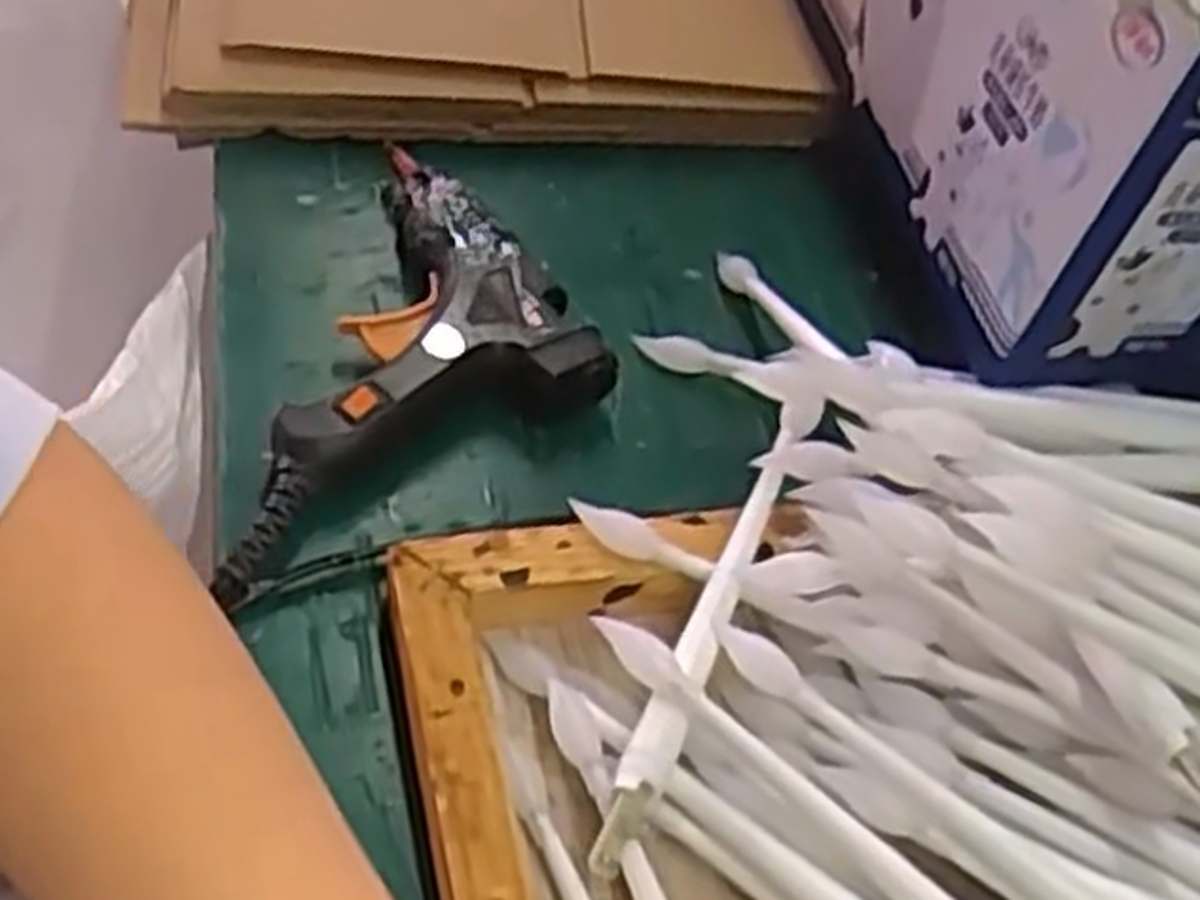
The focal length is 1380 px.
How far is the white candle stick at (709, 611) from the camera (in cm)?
35.2
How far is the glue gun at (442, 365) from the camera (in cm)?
41.0
